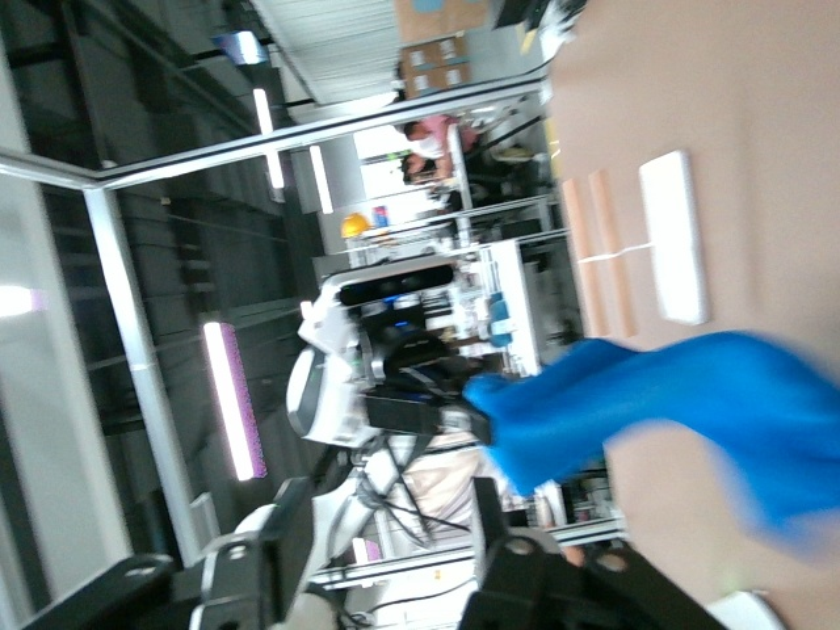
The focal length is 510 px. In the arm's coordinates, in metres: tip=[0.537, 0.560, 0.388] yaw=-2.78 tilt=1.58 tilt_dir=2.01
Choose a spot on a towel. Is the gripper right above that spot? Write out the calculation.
Towel: at (683, 394)
Spot straight below the gripper: right of the image
Error right in the image ~ 0.043 m, ignoring height (the point only appears left of the landing spot because of the viewpoint)
Error up in the image ~ -0.137 m
Image right, in the arm's axes = (cos(yaw), sin(yaw)) = (cos(-2.78), sin(-2.78)) = (-0.935, -0.354)
Image up, in the arm's axes = (-sin(yaw), cos(yaw)) = (0.354, -0.935)
Move = error right * image right + error up * image up = 0.043 * (-0.935, -0.354) + (-0.137) * (0.354, -0.935) = (-0.089, 0.113) m
New position = tip + move = (0.537, 0.560) + (-0.089, 0.113) = (0.448, 0.673) m
Distance to move = sqrt((-0.089)**2 + 0.113**2) = 0.144 m
Lined up (within 0.02 m)? 0.144 >= 0.02, so no
